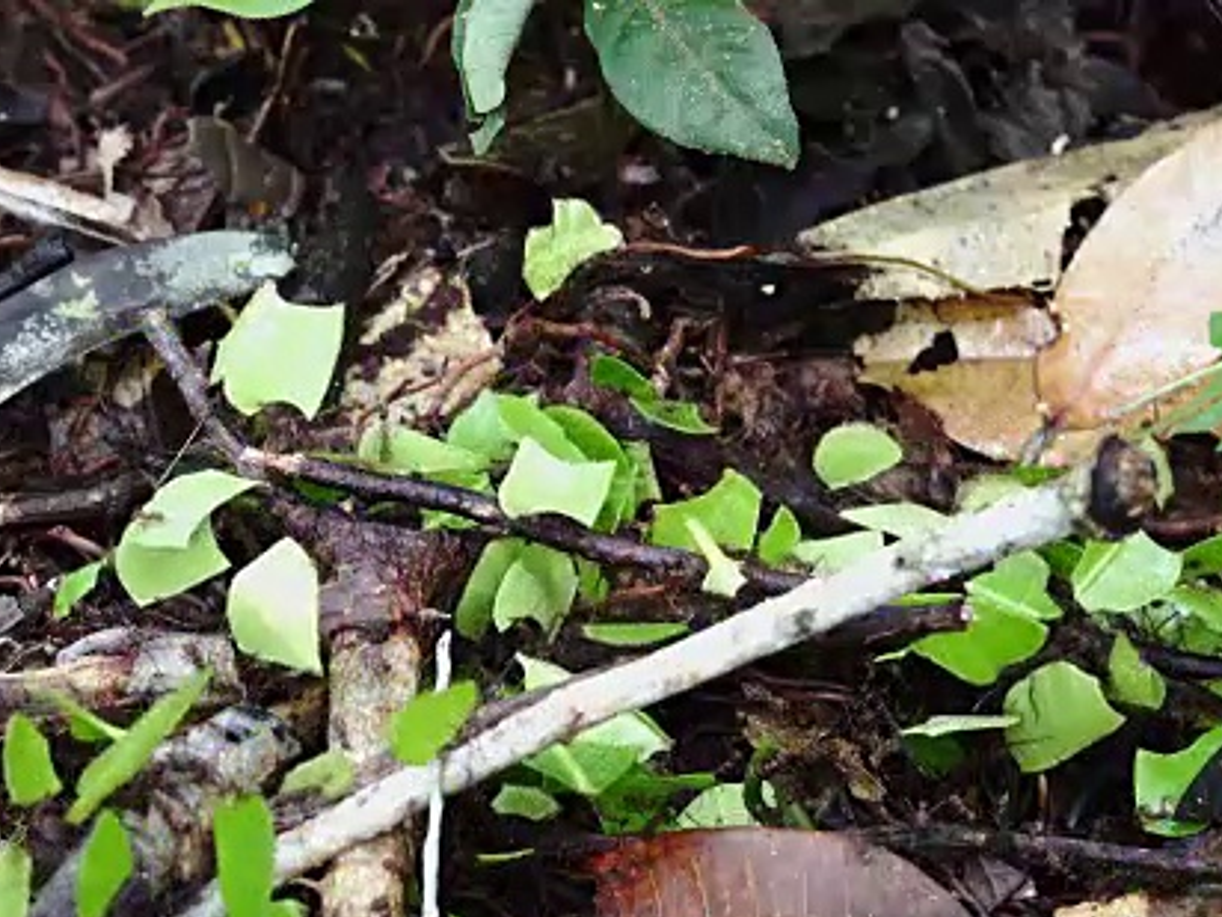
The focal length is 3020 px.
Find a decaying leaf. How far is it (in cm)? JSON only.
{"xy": [992, 221], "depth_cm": 44.6}
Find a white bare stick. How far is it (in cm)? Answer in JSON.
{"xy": [651, 684], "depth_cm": 35.3}
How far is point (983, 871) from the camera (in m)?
0.368
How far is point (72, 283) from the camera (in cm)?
43.8
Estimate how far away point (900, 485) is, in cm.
41.9
